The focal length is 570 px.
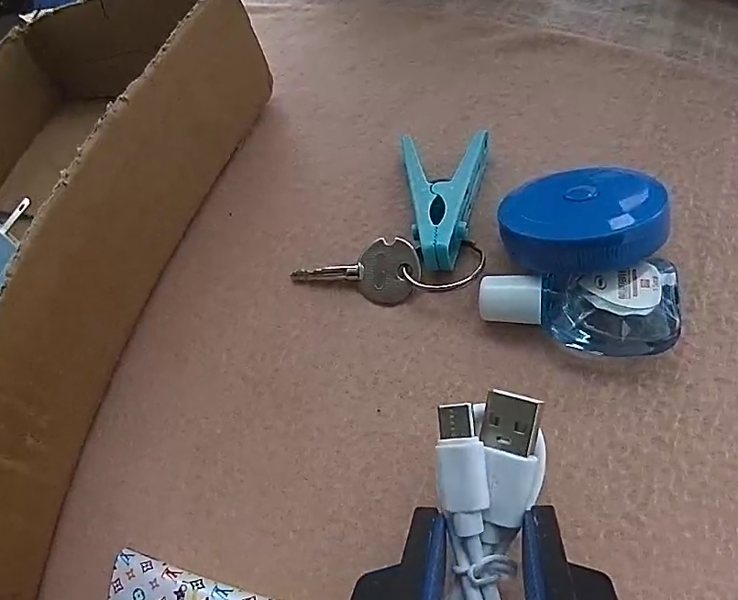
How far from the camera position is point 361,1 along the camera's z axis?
271 mm

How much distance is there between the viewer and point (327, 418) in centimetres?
15.6

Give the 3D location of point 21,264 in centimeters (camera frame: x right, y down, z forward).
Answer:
(-9.4, -1.2, 13.2)

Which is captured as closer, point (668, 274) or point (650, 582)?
point (650, 582)

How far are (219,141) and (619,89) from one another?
0.506 feet

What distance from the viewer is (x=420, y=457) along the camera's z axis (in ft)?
0.474

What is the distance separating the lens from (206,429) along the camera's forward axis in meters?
0.165

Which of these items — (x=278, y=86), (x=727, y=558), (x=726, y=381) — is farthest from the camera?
(x=278, y=86)

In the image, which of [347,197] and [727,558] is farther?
[347,197]

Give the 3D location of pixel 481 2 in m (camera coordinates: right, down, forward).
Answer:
(0.048, -0.148, 0.248)

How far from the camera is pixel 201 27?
0.174 m

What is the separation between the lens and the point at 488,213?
0.178m

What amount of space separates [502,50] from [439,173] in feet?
0.249

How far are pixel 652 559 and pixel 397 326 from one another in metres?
0.096

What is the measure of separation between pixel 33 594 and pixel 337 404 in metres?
0.126

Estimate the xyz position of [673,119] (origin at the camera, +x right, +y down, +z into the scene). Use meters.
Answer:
(0.109, -0.072, 0.183)

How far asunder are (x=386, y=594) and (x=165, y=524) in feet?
0.318

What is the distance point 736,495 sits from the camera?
0.382 ft

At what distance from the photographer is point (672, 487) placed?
4.84 inches

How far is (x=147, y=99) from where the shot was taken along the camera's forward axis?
0.530 feet

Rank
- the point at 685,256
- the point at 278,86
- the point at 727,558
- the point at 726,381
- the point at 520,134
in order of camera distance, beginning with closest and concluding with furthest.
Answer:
the point at 727,558 < the point at 726,381 < the point at 685,256 < the point at 520,134 < the point at 278,86

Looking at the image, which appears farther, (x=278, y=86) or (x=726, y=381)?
(x=278, y=86)

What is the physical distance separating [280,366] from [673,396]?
0.113 meters
